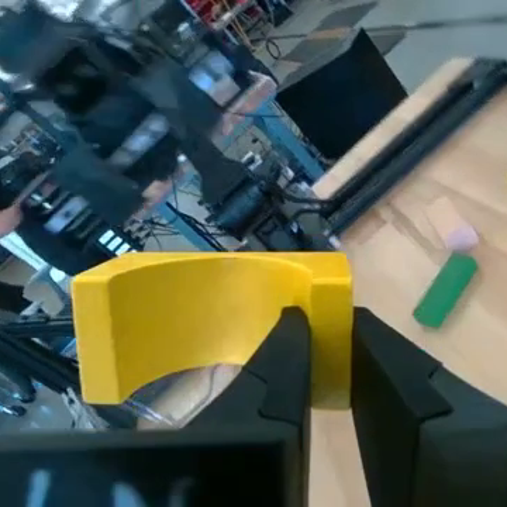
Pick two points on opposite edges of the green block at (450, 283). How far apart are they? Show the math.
Physical span ≈ 7.6 cm
Edge pixels: (423, 324), (468, 257)
Apparent span = √((468 − 423)² + (324 − 257)²) = 81 px
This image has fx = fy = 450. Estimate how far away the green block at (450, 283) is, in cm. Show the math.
Distance from the camera = focal length × physical span / apparent span = 450 × 7.6 / 81 = 42.2 cm
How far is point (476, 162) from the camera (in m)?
0.527
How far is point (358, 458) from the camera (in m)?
0.376
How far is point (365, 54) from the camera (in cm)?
230.4
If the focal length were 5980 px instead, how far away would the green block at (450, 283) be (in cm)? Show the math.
Distance from the camera = focal length × physical span / apparent span = 5980 × 7.6 / 81 = 561.1 cm
